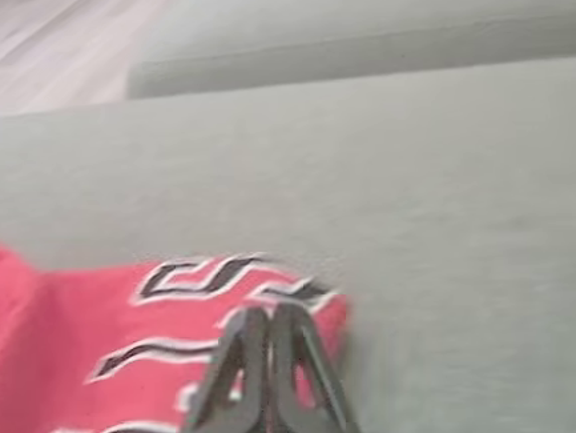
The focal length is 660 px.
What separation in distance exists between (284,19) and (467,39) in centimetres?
16.7

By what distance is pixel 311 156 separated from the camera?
0.331 m

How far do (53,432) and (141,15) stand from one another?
1.932 metres

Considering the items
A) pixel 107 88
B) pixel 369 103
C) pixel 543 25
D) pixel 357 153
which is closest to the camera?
pixel 357 153

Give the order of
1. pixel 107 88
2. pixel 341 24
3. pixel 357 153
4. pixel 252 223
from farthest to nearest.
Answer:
pixel 107 88 → pixel 341 24 → pixel 357 153 → pixel 252 223

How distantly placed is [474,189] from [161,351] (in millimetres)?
151

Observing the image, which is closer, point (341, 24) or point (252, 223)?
point (252, 223)

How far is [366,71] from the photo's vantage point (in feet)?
1.931

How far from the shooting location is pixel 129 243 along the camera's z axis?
300 mm

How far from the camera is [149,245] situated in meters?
0.294

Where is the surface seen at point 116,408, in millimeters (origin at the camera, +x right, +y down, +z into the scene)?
(-49, 55, 182)

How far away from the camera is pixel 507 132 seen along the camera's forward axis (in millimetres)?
313

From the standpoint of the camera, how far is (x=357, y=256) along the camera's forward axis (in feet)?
0.845

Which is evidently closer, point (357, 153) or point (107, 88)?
point (357, 153)

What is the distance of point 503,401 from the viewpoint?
192mm

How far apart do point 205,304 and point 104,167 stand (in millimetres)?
201

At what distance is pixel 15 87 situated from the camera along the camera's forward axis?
5.554 feet

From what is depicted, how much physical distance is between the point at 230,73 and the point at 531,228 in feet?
1.377

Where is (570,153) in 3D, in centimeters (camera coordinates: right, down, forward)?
(12.0, -2.6, 28.8)

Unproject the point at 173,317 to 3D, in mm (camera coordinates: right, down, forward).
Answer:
(-37, 32, 206)

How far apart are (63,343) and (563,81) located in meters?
0.282

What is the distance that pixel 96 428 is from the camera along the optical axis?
0.587ft
